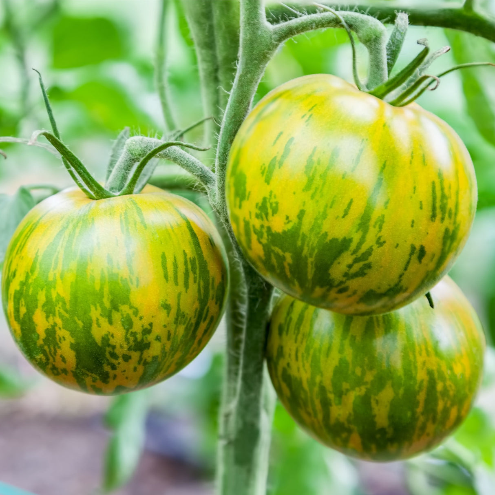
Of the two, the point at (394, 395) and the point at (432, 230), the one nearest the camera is the point at (432, 230).
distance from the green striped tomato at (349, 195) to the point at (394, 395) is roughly 0.071 m
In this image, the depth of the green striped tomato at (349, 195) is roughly 0.194 m.
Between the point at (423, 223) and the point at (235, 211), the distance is 0.042 m.
